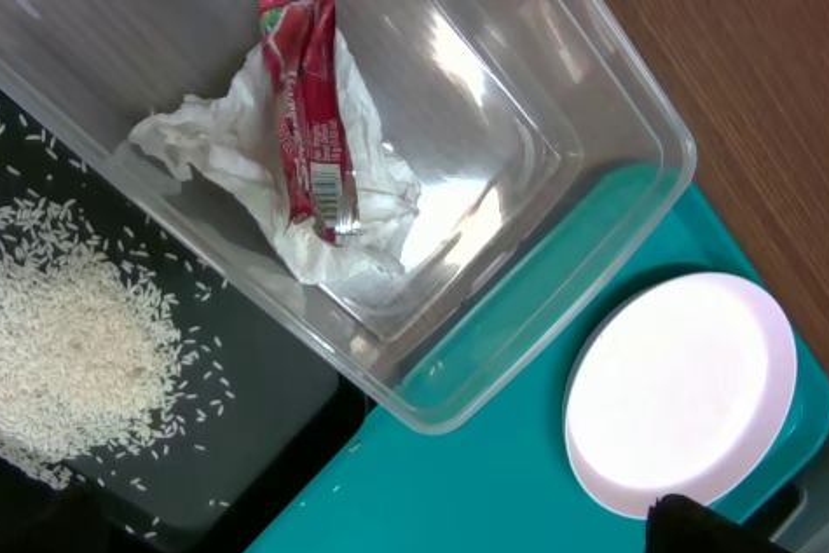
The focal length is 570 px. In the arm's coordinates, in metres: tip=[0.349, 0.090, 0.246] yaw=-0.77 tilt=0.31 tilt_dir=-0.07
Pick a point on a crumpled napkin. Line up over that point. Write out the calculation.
Crumpled napkin: at (325, 260)
Going straight down, the gripper lands at: (281, 272)
Error right in the image ≈ 0.023 m
Error up in the image ≈ 0.008 m
Image right, in the arm's axes = (cos(yaw), sin(yaw)) = (cos(-0.77), sin(-0.77)) = (0.718, -0.696)
Image up, in the arm's axes = (-sin(yaw), cos(yaw)) = (0.696, 0.718)
Move = error right · image right + error up · image up = 0.023 · (0.718, -0.696) + 0.008 · (0.696, 0.718) = (0.022, -0.010) m
Target = tip + move = (0.349, 0.090) + (0.022, -0.010) = (0.371, 0.080) m
Length of the move = √(0.022² + (-0.010)²) = 0.024 m
Lined up to begin with (within 0.02 m)? 0.024 ≥ 0.02, so no
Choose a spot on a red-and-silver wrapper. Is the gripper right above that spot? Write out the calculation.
Red-and-silver wrapper: at (304, 105)
Going straight down, the gripper lands at: (281, 272)
Error right in the image ≈ 0.013 m
Error up in the image ≈ 0.085 m
Image right, in the arm's axes = (cos(yaw), sin(yaw)) = (cos(-0.77), sin(-0.77)) = (0.718, -0.696)
Image up, in the arm's axes = (-sin(yaw), cos(yaw)) = (0.696, 0.718)
Move = error right · image right + error up · image up = 0.013 · (0.718, -0.696) + 0.085 · (0.696, 0.718) = (0.068, 0.052) m
Target = tip + move = (0.349, 0.090) + (0.068, 0.052) = (0.417, 0.142) m
Length of the move = √(0.068² + 0.052²) = 0.086 m
Lined up (within 0.02 m)? 0.086 ≥ 0.02, so no
